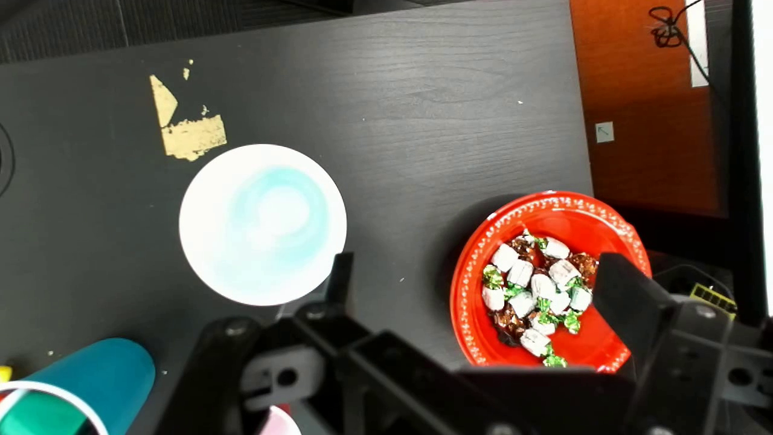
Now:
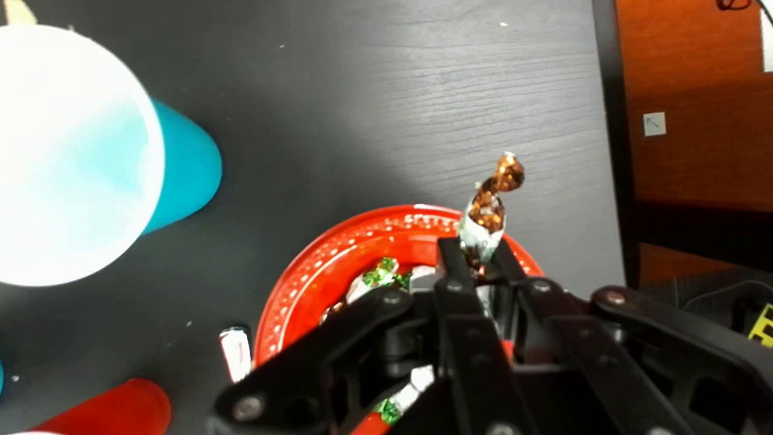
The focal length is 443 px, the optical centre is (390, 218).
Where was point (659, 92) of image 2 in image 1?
[608, 105]
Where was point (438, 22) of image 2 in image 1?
[474, 101]
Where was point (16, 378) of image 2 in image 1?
[164, 375]
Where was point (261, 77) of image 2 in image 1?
[348, 143]
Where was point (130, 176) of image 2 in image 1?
[330, 237]
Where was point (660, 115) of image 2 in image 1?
[609, 124]
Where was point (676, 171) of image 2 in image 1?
[623, 173]
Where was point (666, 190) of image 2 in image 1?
[615, 189]
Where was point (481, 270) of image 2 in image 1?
moved
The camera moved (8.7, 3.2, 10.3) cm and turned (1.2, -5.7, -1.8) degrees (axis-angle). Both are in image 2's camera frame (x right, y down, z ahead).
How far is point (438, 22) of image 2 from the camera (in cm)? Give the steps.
Match in image 1: (474, 101)
Lens distortion: small
With the camera's turn undone = (474, 101) rotated by (-1.2, 5.7, 1.8) degrees = (524, 112)
Disparity in y = 112 - 22 = 90 px
Pixels from centre = 112 - 218 = -106 px
Depth = (focal length * move down - pixels from centre * move ahead) / disparity = (443 * 3.2 - (-106) * 10.3) / 90 = (1417.6 - (-1091.8)) / 90 = 2509.4 / 90 = 27.9 cm
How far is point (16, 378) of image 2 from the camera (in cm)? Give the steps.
Match in image 1: (164, 375)
Lens distortion: small
With the camera's turn undone = (164, 375) rotated by (-1.2, 5.7, 1.8) degrees = (211, 372)
Disparity in x = 211 - 16 = 195 px
Pixels from centre = 211 - 390 = -179 px
Depth = (focal length * move right - pixels from centre * move ahead) / disparity = (443 * 8.7 - (-179) * 10.3) / 195 = (3854.1 - (-1843.7)) / 195 = 5697.8 / 195 = 29.2 cm
